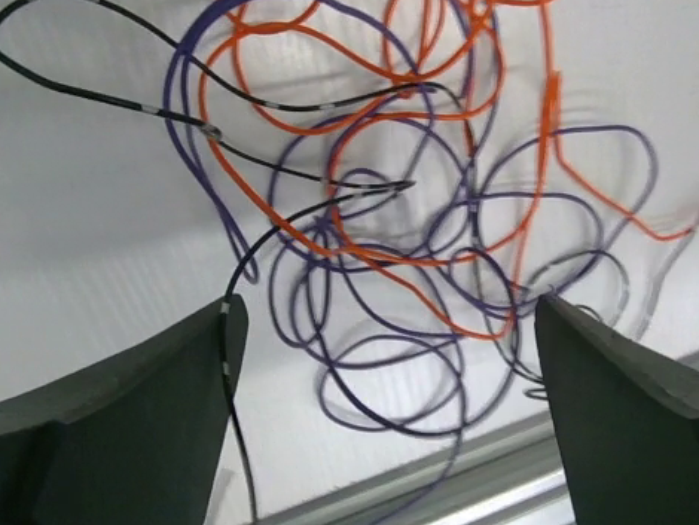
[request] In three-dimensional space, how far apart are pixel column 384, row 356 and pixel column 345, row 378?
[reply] Somewhere around 18 millimeters.
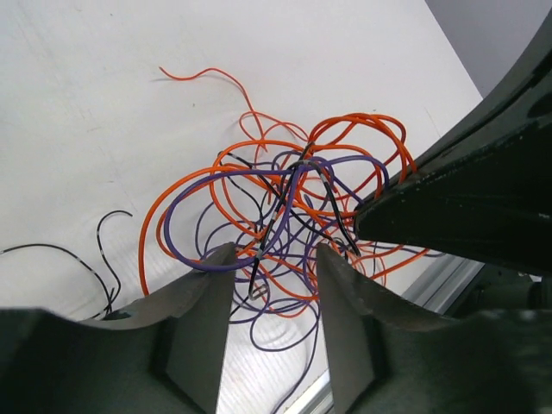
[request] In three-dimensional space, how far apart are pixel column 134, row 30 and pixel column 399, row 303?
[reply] Somewhere around 319 millimeters.
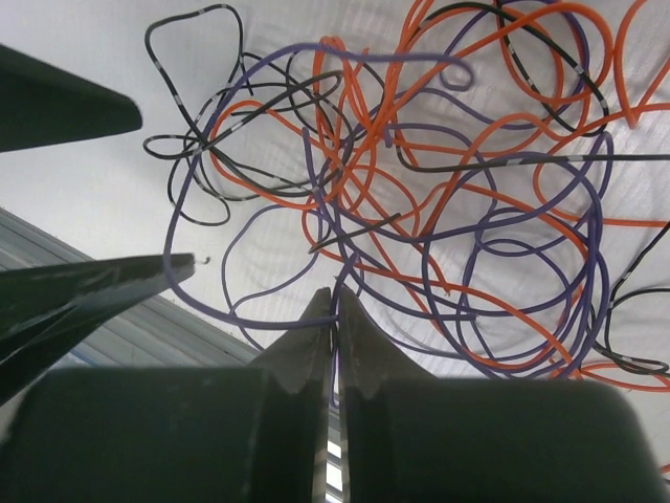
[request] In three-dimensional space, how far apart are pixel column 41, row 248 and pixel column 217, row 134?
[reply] Somewhere around 183 millimeters.
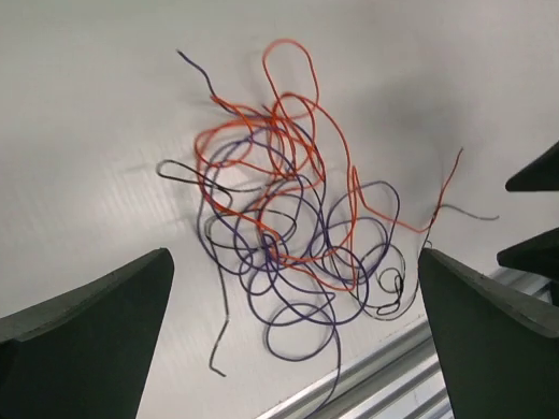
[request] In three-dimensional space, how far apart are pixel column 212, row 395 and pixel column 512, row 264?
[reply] Somewhere around 238 millimeters.
